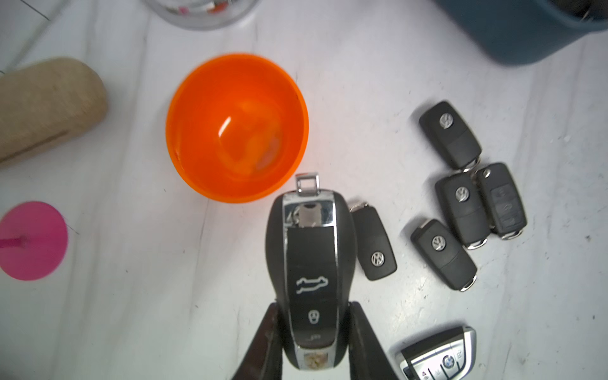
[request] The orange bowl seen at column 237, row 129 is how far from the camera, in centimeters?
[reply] The orange bowl seen at column 237, row 129 sits about 20.8 cm away.
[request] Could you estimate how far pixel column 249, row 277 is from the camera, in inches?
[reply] Estimated at 8.4 in.
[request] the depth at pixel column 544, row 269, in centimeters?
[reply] Looks like 21.3 cm.
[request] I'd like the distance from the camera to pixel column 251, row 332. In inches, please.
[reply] Roughly 8.2 in from the viewpoint.
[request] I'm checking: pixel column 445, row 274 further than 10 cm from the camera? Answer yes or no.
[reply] yes
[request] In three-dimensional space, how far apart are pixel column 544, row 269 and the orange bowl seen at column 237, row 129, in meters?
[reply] Best guess: 0.333 m.
